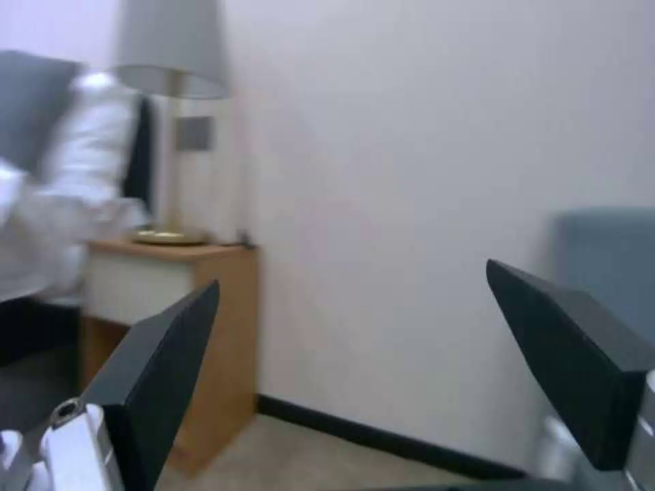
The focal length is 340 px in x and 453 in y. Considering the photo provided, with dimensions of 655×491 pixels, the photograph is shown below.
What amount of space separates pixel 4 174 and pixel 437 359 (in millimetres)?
1087

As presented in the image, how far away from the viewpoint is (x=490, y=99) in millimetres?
869

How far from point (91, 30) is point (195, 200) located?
2.417ft

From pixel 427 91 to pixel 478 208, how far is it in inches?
10.94

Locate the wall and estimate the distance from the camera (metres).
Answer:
(382, 204), 0.983 metres

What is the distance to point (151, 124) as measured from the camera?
1244 mm

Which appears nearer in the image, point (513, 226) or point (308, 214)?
point (513, 226)

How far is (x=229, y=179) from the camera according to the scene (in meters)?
1.162

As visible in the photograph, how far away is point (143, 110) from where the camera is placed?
1.215 m

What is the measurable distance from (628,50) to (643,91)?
79mm

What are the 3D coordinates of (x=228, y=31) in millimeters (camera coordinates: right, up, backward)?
(-334, 538, -1137)

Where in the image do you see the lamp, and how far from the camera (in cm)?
(172, 62), 83.8 cm

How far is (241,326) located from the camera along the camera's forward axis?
1.023 meters

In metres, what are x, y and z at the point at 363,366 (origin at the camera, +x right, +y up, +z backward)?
(0.110, -0.284, -1.024)

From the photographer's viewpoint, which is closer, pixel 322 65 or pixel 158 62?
pixel 158 62

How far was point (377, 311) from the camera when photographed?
1001mm

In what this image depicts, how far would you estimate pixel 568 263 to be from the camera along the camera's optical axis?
2.329 ft

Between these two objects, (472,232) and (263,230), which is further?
(263,230)

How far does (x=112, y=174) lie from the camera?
1.130 m
